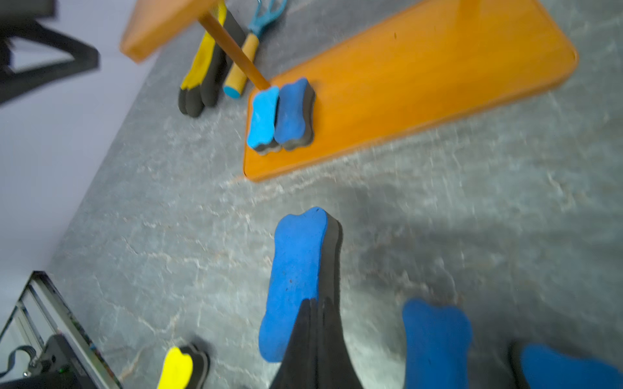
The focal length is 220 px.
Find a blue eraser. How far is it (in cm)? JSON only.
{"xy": [293, 131], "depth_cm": 21.4}
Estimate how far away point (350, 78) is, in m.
0.236
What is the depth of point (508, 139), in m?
0.160
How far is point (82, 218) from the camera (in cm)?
43.4
